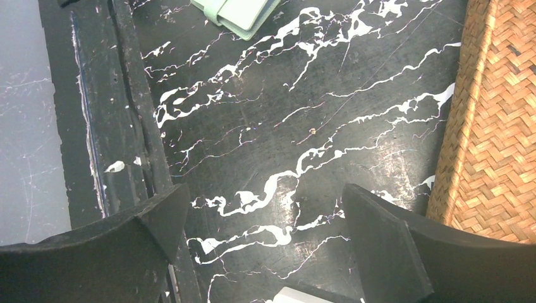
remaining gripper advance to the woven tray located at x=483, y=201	2.1 cm
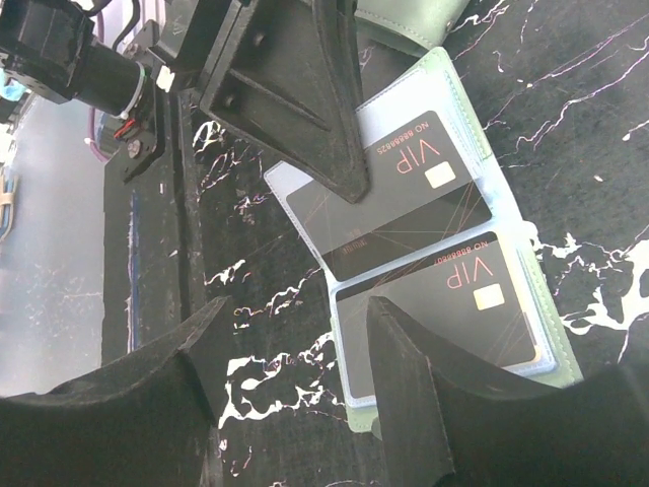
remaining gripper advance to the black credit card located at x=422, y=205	5.8 cm
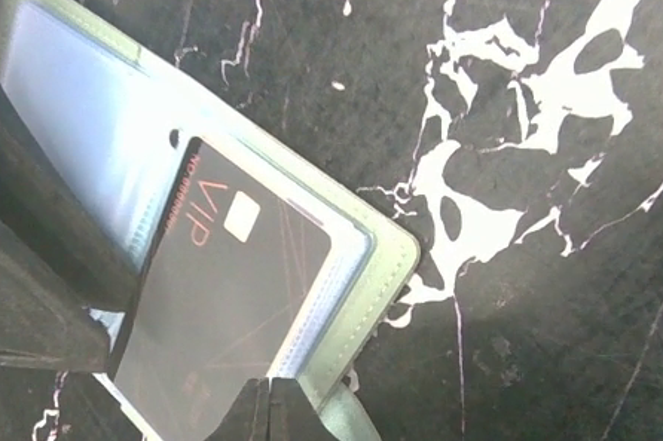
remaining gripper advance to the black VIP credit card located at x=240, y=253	3.9 cm
